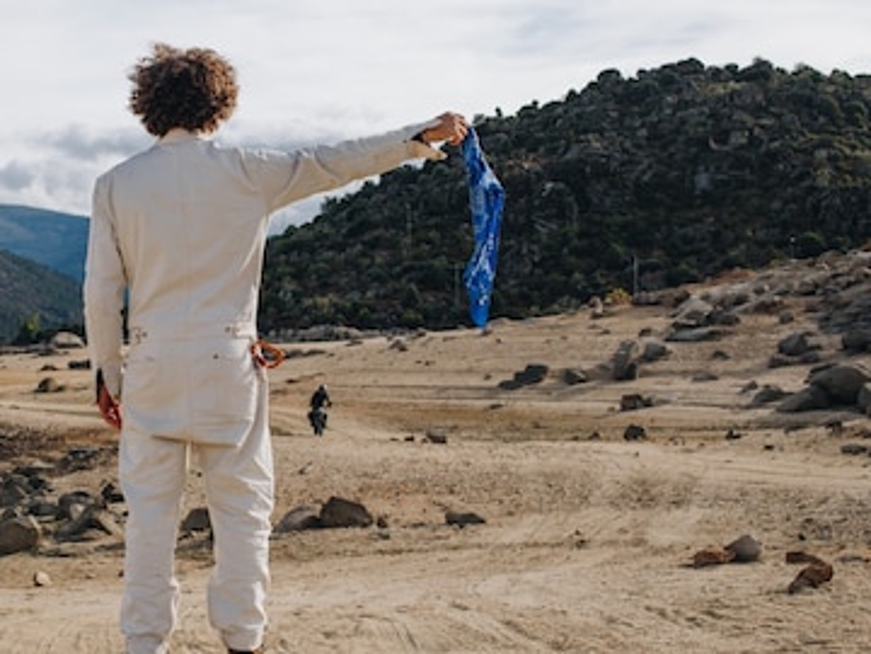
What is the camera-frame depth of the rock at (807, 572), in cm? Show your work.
Edge pixels: (789, 581), (832, 580)
Actual size across the view ≈ 22.8 cm
Size in pixels = √((832 − 789)² + (581 − 580)²) = 43 px
Focal length ≈ 1530 px
Distance from the camera = focal length × actual size / size in pixels = 1530 × 22.8 / 43 = 811.3 cm
